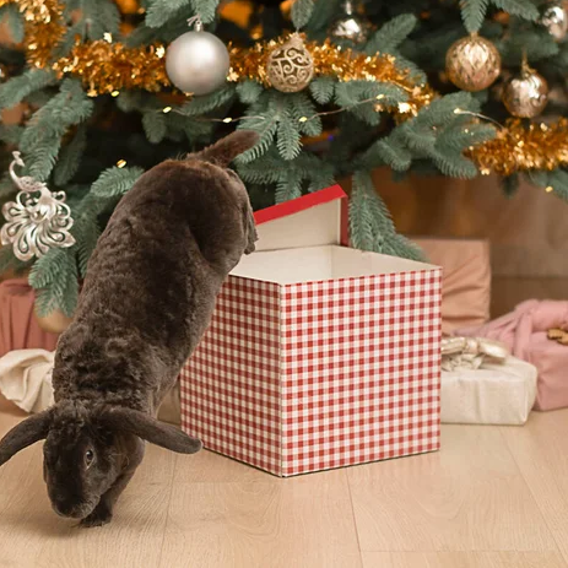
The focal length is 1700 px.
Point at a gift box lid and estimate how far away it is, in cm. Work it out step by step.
Position in the image: (304, 221)
Opposite edges: (258, 232), (347, 210)
Size in the image = sqrt((347 - 258)^2 + (232 - 210)^2) = 92 px
Actual size ≈ 11.2 cm
Distance = focal length * actual size / size in the image = 1700 * 11.2 / 92 = 207.0 cm
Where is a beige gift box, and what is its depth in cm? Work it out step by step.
Position in the image: (490, 394)
Opposite edges: (441, 401), (536, 385)
Size in the image = sqrt((536 - 441)^2 + (401 - 385)^2) = 96 px
Actual size ≈ 11.6 cm
Distance = focal length * actual size / size in the image = 1700 * 11.6 / 96 = 205.4 cm
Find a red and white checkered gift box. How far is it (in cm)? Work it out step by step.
Position in the image: (317, 350)
Opposite edges: (265, 468), (346, 198)
Size in the image = sqrt((346 - 265)^2 + (468 - 198)^2) = 282 px
Actual size ≈ 31.5 cm
Distance = focal length * actual size / size in the image = 1700 * 31.5 / 282 = 189.9 cm
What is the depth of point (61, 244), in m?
2.050
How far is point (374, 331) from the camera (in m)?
1.888
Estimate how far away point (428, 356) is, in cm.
192.0
